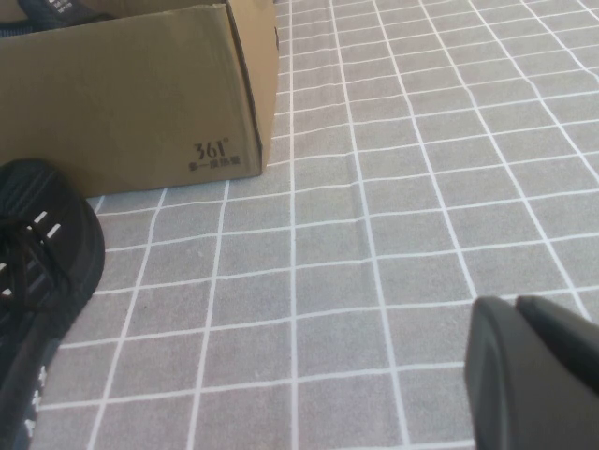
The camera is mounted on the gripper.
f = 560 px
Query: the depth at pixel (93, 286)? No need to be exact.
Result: That's 34 centimetres.
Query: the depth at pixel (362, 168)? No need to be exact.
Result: That's 40 centimetres.
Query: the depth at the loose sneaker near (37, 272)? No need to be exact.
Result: That's 31 centimetres.
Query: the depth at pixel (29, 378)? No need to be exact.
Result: That's 28 centimetres.
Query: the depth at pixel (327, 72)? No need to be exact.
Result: That's 53 centimetres.
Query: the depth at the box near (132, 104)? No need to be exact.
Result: That's 37 centimetres.
